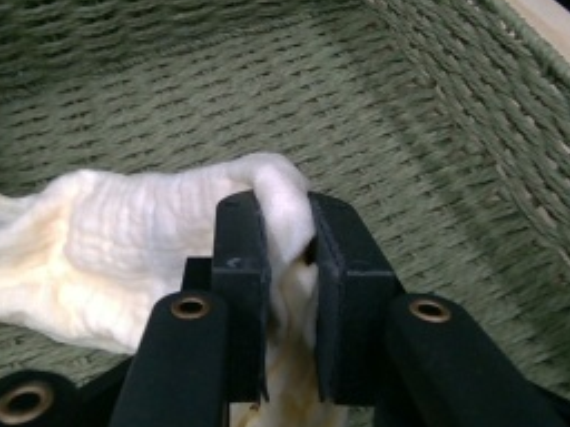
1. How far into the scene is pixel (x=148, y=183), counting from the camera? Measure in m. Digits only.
0.166
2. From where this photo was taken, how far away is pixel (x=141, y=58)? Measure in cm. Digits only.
27.8
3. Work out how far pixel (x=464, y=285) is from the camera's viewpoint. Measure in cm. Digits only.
22.2
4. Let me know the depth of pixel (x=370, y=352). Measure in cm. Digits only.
7.6
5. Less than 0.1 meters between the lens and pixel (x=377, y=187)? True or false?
false
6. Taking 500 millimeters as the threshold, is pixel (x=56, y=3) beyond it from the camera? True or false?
false
